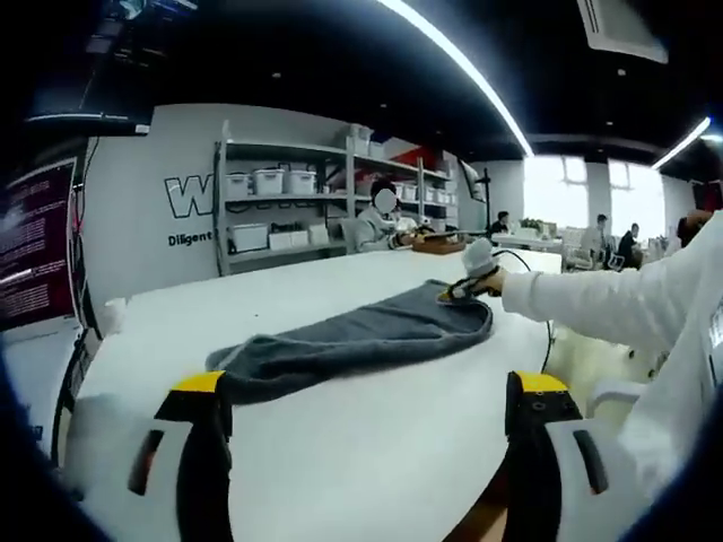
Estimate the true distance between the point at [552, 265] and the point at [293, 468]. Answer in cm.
147.8 cm
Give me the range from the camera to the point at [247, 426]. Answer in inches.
8.8 in
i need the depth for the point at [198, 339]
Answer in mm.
425 mm
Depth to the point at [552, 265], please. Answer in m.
1.075 m
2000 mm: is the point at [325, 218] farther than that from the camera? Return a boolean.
true
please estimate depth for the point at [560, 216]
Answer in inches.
168.8 in
